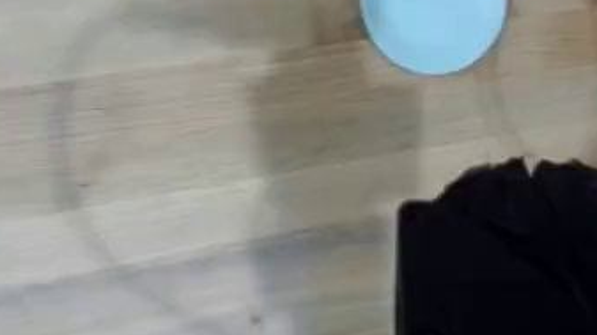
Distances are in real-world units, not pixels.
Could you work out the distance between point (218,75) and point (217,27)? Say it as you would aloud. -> three centimetres
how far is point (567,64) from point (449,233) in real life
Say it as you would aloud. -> forty-one centimetres
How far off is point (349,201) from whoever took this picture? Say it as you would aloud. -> fifty centimetres
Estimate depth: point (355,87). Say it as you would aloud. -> forty-nine centimetres
